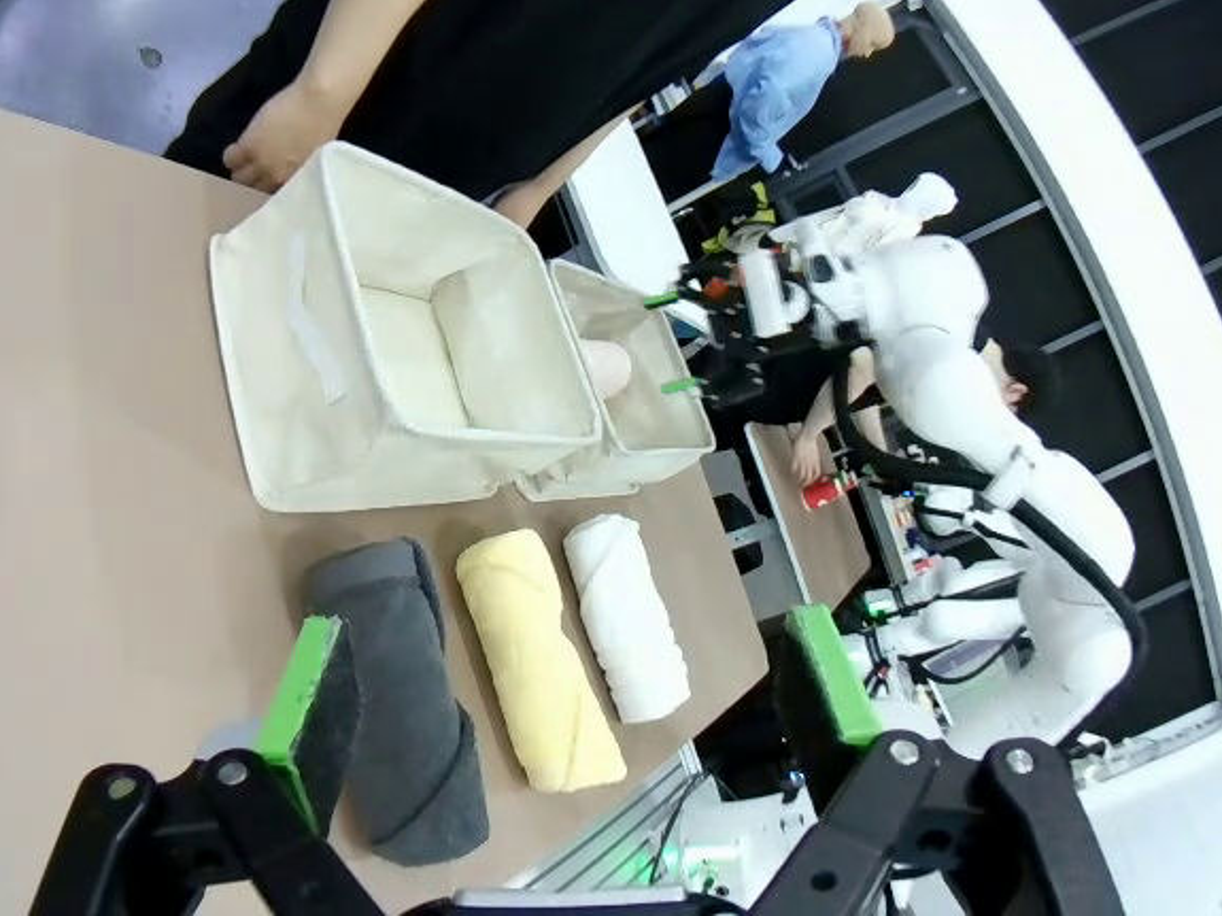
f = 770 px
(1) Suppose the photo fades out column by column, beginning on the left. Is the dark grey towel @ x=415, y=783 gone before the middle of the picture?
Solution: yes
(2) If the dark grey towel @ x=415, y=783 were dragged vertically to the bottom of the photo, would the bottom-left quarter contain it?
Solution: yes
